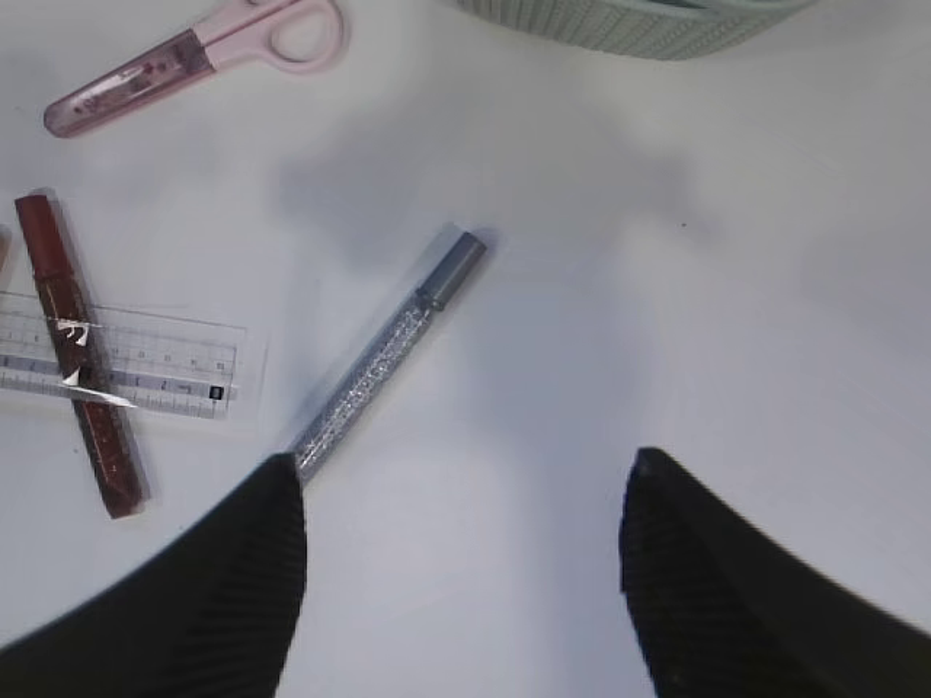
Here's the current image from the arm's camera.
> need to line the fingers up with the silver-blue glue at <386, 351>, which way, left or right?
Left
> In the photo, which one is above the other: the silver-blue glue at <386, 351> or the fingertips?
The silver-blue glue at <386, 351>
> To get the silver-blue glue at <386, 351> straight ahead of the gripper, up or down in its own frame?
Down
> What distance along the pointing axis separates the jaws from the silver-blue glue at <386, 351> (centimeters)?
15.3 centimeters
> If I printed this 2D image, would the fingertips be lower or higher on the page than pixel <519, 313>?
Lower
